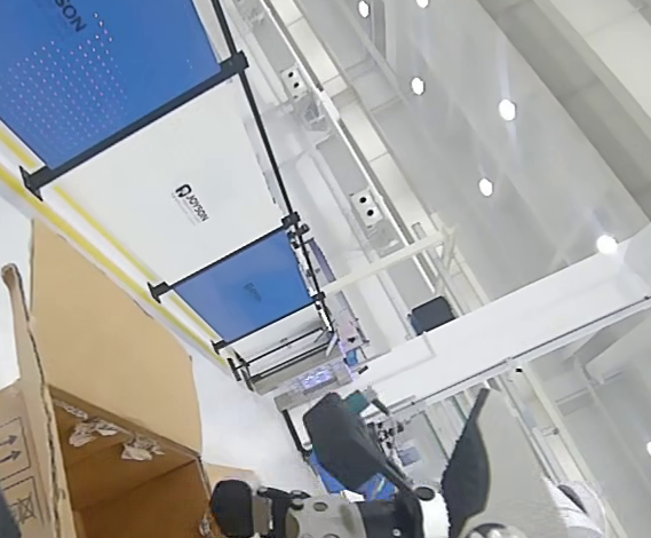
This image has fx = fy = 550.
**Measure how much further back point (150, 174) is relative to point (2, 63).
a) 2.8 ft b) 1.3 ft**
a)

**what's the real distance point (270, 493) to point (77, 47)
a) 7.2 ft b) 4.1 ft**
a)

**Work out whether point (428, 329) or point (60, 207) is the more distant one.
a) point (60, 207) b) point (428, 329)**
b)

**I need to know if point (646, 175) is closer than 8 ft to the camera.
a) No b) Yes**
a)

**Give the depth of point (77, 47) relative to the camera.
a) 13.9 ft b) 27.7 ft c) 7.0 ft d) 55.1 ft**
c)

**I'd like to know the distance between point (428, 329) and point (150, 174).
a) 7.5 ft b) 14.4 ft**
b)

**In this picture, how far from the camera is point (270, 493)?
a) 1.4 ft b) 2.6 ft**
a)

